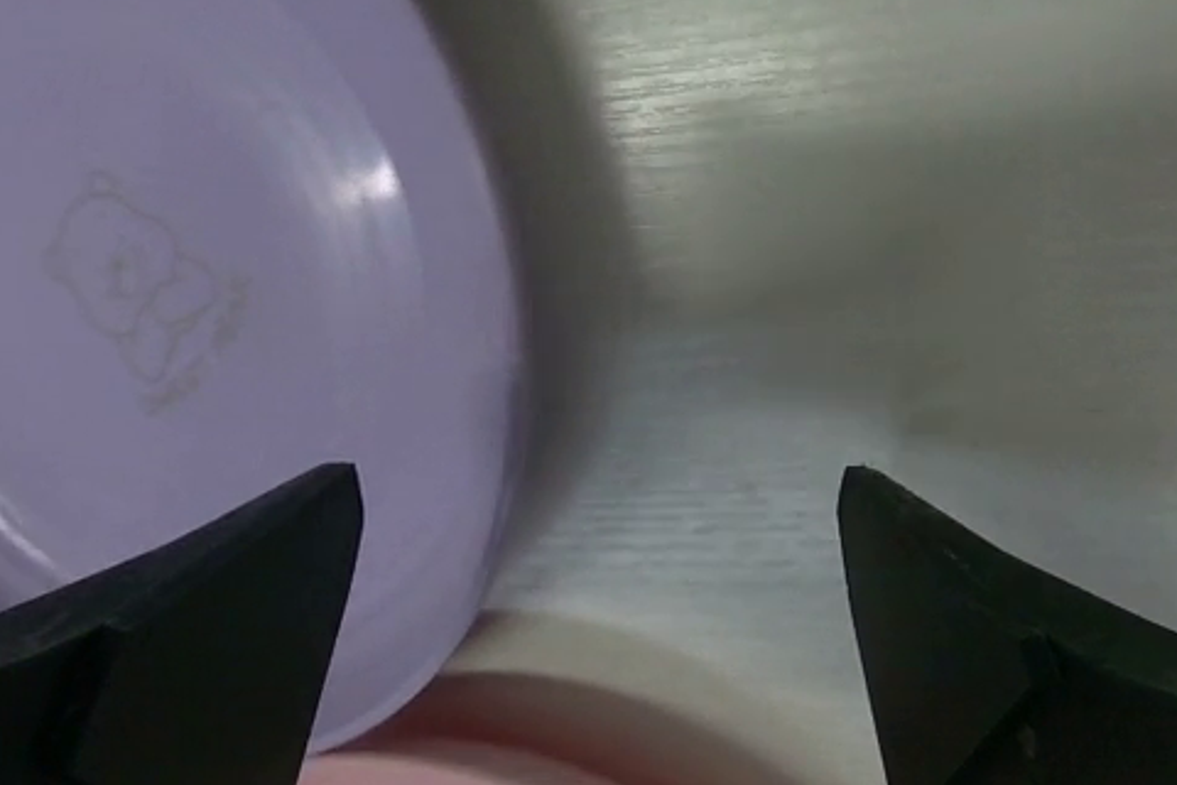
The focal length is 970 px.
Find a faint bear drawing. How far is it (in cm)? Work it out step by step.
Pixel: (145, 293)
Edge pixels: (68, 212), (184, 335)
Apparent span = √((184 - 68)² + (335 - 212)²) = 169 px
Actual span ≈ 3.5 cm
Distance = focal length · actual span / apparent span = 970 · 3.5 / 169 = 20.1 cm
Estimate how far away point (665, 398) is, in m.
0.170
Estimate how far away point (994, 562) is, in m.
0.102
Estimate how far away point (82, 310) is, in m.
0.204
